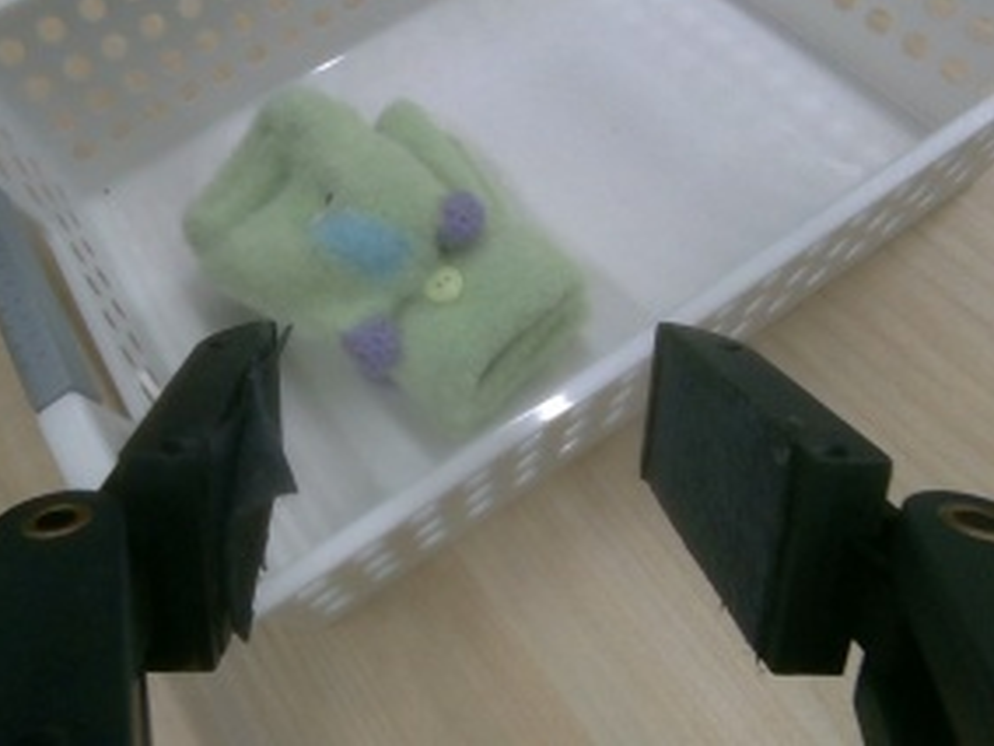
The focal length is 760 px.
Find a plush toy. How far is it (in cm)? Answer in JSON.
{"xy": [355, 229], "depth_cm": 21.0}
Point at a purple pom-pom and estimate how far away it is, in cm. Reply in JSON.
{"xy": [463, 215], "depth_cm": 21.6}
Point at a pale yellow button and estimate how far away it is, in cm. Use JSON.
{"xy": [442, 281], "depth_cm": 21.9}
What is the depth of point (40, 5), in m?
0.242
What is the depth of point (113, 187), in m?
0.301
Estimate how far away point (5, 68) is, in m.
0.249
